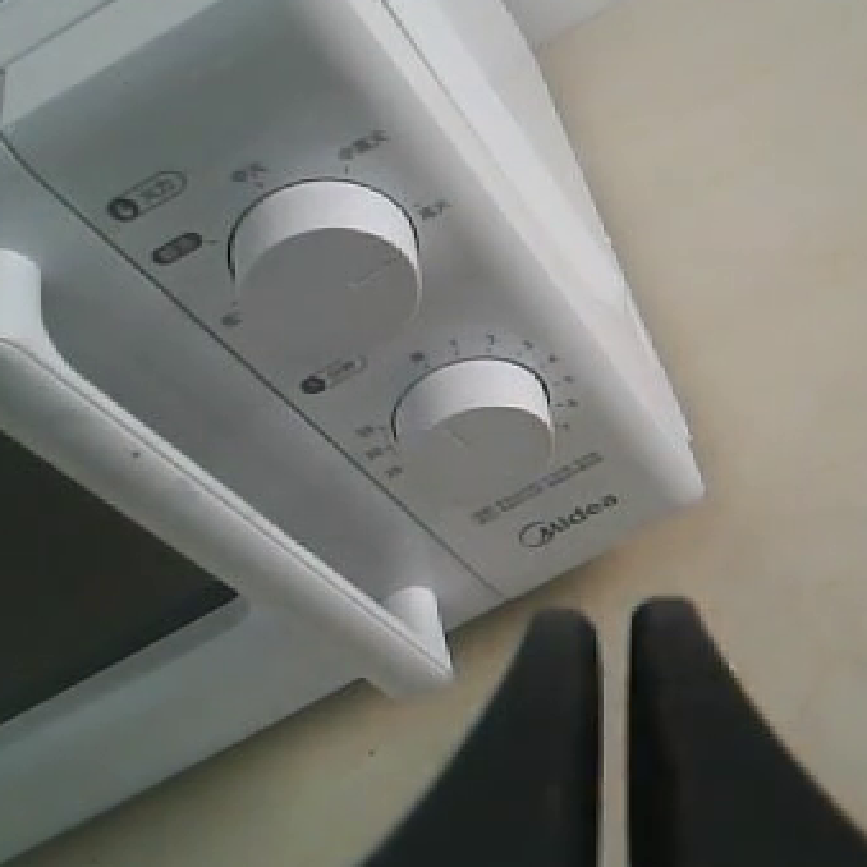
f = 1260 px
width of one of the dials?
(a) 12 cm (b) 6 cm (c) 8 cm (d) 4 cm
d
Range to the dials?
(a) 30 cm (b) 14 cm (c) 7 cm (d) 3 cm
a
